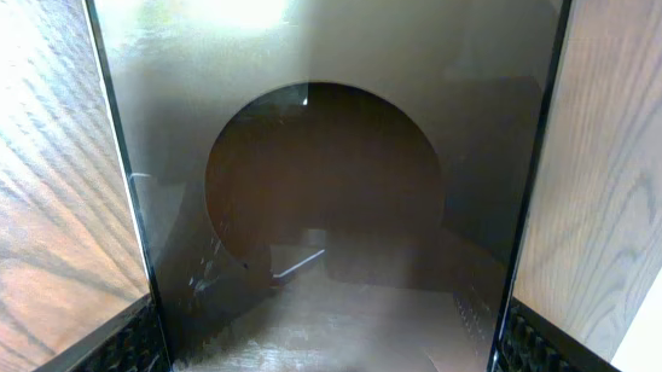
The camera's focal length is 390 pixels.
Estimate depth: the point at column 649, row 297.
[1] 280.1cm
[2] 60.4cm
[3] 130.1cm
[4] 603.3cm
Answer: 2
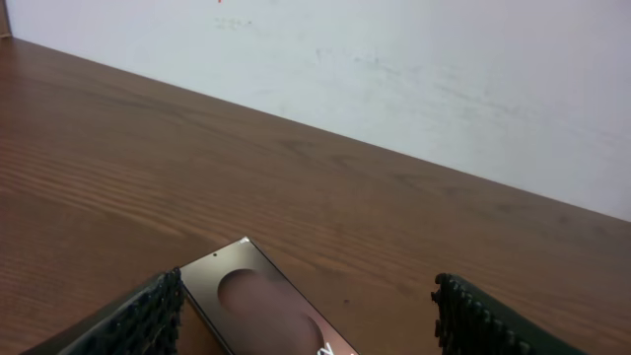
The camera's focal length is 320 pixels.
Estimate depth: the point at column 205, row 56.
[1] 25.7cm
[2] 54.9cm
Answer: 2
